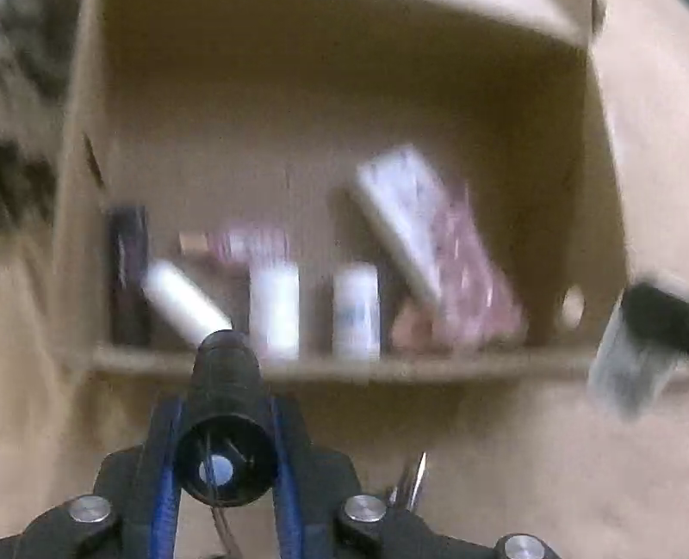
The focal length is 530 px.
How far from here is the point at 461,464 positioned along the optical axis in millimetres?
283

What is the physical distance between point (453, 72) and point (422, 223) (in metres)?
0.104

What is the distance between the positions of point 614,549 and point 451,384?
0.543 ft

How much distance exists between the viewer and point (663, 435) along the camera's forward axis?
13.19 inches

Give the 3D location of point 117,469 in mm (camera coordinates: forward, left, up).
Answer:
(88, 41, -36)

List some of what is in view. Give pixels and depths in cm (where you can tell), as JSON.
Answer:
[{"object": "black flashlight", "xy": [226, 414], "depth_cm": 10.1}, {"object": "open cardboard box", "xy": [317, 364]}]

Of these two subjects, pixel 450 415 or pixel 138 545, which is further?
pixel 450 415

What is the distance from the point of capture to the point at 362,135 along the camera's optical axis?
0.326 meters

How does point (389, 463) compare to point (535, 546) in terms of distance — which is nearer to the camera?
point (535, 546)

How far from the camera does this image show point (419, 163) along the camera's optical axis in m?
0.317

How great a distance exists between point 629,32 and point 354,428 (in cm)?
72.7

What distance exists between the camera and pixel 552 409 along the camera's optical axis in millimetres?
318

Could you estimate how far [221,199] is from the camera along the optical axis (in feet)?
0.955

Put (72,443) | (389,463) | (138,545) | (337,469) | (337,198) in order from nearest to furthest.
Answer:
(138,545)
(337,469)
(72,443)
(389,463)
(337,198)

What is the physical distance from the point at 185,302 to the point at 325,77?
0.558 feet

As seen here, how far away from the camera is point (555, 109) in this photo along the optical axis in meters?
0.341

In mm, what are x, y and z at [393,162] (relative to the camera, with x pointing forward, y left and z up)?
(321, -31, 71)

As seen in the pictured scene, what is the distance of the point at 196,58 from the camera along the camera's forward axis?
284 millimetres
